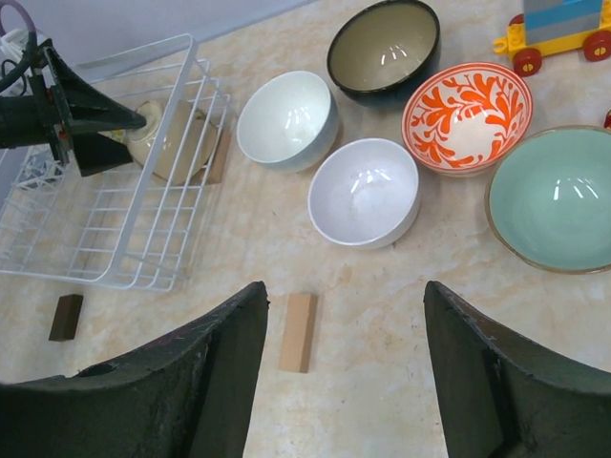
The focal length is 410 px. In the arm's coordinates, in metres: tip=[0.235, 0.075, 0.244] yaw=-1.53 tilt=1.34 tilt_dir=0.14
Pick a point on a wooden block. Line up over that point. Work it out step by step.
Wooden block: pixel (301, 314)
Spot straight below the gripper: (460, 369)
Error right in the image ~ -0.145 m
Error up in the image ~ 0.058 m
Image right, in the arm's axes = (cos(yaw), sin(yaw)) = (cos(-1.53), sin(-1.53)) = (0.041, -0.999)
Image up, in the arm's axes = (-sin(yaw), cos(yaw)) = (0.999, 0.041)
Move = error right * image right + error up * image up = -0.145 * (0.041, -0.999) + 0.058 * (0.999, 0.041) = (0.052, 0.147) m
Goal = tip + move = (0.235, 0.075) + (0.052, 0.147) = (0.287, 0.222) m
Length of the move = sqrt(0.052**2 + 0.147**2) = 0.156 m
Lined up to begin with (within 0.02 m)? 0.156 >= 0.02, so no
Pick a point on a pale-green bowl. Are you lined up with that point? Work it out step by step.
Pale-green bowl: pixel (577, 193)
Spot straight below the gripper: (460, 369)
Error right in the image ~ 0.114 m
Error up in the image ~ 0.129 m
Image right, in the arm's axes = (cos(yaw), sin(yaw)) = (cos(-1.53), sin(-1.53)) = (0.041, -0.999)
Image up, in the arm's axes = (-sin(yaw), cos(yaw)) = (0.999, 0.041)
Move = error right * image right + error up * image up = 0.114 * (0.041, -0.999) + 0.129 * (0.999, 0.041) = (0.134, -0.109) m
Goal = tip + move = (0.235, 0.075) + (0.134, -0.109) = (0.369, -0.034) m
Length of the move = sqrt(0.134**2 + (-0.109)**2) = 0.173 m
Lined up (within 0.02 m)? 0.173 >= 0.02, so no
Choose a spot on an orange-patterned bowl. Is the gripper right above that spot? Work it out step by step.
Orange-patterned bowl: pixel (470, 109)
Spot straight below the gripper: (460, 369)
Error right in the image ~ 0.042 m
Error up in the image ~ 0.242 m
Image right, in the arm's axes = (cos(yaw), sin(yaw)) = (cos(-1.53), sin(-1.53)) = (0.041, -0.999)
Image up, in the arm's axes = (-sin(yaw), cos(yaw)) = (0.999, 0.041)
Move = error right * image right + error up * image up = 0.042 * (0.041, -0.999) + 0.242 * (0.999, 0.041) = (0.243, -0.032) m
Goal = tip + move = (0.235, 0.075) + (0.243, -0.032) = (0.478, 0.043) m
Length of the move = sqrt(0.243**2 + (-0.032)**2) = 0.245 m
Lined up (within 0.02 m)? 0.245 >= 0.02, so no
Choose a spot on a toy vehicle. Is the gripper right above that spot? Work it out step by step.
Toy vehicle: pixel (559, 26)
Spot straight below the gripper: (460, 369)
Error right in the image ~ 0.134 m
Error up in the image ~ 0.293 m
Image right, in the arm's axes = (cos(yaw), sin(yaw)) = (cos(-1.53), sin(-1.53)) = (0.041, -0.999)
Image up, in the arm's axes = (-sin(yaw), cos(yaw)) = (0.999, 0.041)
Move = error right * image right + error up * image up = 0.134 * (0.041, -0.999) + 0.293 * (0.999, 0.041) = (0.298, -0.122) m
Goal = tip + move = (0.235, 0.075) + (0.298, -0.122) = (0.533, -0.047) m
Length of the move = sqrt(0.298**2 + (-0.122)**2) = 0.322 m
Lined up (within 0.02 m)? 0.322 >= 0.02, so no
